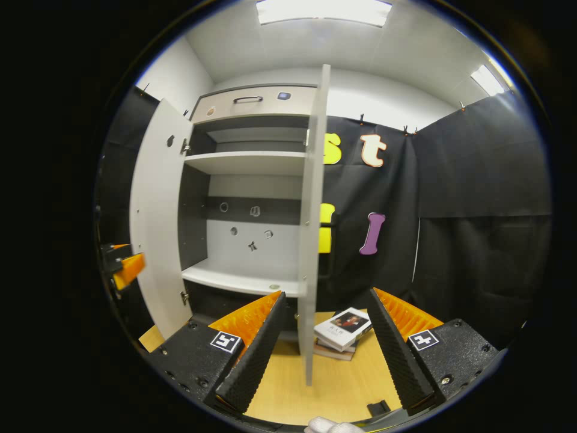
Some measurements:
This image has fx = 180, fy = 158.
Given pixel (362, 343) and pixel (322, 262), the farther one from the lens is pixel (322, 262).
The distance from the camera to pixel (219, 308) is 647 mm.
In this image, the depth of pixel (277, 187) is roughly 772 mm.
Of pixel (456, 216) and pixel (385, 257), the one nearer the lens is pixel (456, 216).
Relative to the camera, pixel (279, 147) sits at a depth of 764 mm.
